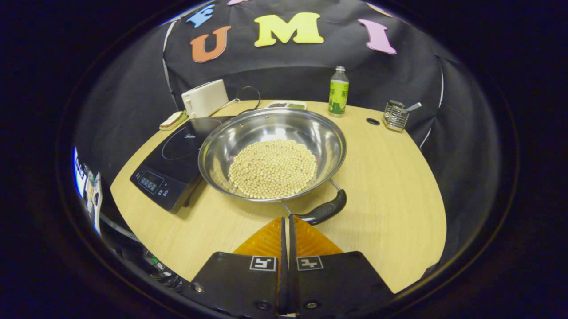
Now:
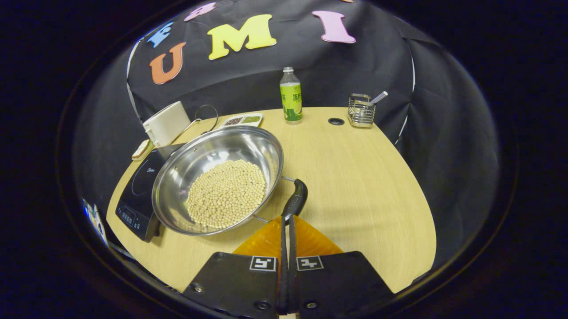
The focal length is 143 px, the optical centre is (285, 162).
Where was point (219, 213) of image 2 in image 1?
[270, 184]
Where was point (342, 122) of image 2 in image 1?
[378, 123]
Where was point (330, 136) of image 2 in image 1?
[367, 133]
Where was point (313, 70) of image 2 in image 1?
[355, 72]
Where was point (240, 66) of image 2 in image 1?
[284, 57]
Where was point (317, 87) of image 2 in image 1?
[356, 89]
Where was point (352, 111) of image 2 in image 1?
[387, 115]
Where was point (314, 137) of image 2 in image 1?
[355, 131]
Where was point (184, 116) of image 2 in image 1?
[224, 94]
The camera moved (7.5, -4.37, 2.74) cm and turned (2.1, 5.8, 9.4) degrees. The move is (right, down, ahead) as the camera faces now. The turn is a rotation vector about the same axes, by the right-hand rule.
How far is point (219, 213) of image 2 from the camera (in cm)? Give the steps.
Match in image 1: (270, 184)
Lens distortion: too large to triangulate
Depth by eye: about 22.6 cm
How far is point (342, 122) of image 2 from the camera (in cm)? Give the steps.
Match in image 1: (378, 123)
Lens distortion: too large to triangulate
Depth by eye: about 44.1 cm
